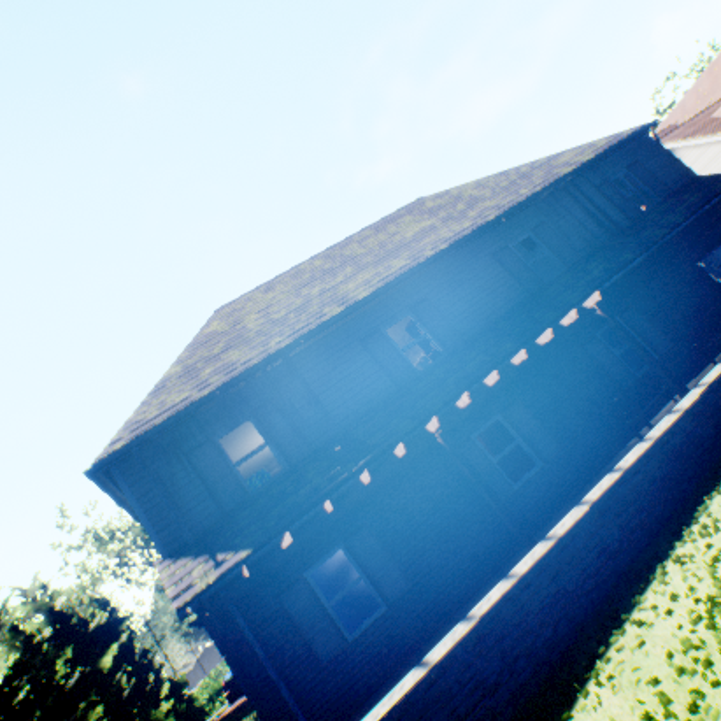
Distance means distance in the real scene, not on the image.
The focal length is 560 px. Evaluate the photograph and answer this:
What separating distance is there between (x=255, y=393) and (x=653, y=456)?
8.38m

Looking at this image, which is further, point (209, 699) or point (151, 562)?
point (151, 562)

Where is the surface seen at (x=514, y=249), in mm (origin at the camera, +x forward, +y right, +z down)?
(16527, 4562, -3314)

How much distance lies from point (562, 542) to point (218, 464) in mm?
7474

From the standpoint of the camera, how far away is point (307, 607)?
1174 centimetres

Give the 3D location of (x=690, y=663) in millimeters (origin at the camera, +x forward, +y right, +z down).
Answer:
(5581, 3103, 2837)

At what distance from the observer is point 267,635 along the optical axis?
37.5 feet

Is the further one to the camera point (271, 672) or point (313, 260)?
point (313, 260)

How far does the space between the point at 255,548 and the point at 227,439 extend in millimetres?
5711

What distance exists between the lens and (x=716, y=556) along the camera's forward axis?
653 centimetres

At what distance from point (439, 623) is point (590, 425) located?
6.21m

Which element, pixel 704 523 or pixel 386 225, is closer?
pixel 704 523

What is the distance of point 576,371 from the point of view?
1518 cm

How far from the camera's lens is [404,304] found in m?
15.1

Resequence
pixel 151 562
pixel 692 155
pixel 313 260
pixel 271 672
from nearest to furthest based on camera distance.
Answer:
pixel 271 672
pixel 313 260
pixel 692 155
pixel 151 562

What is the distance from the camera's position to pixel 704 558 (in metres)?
6.82

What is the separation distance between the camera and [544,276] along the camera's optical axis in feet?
54.5

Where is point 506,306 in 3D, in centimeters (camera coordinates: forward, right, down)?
(1566, 405, -156)

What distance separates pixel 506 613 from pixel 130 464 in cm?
840

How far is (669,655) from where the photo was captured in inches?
231

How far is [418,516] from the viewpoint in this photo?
508 inches

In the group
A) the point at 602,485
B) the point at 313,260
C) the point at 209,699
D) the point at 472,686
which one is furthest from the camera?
the point at 209,699

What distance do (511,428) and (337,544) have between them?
5120 millimetres
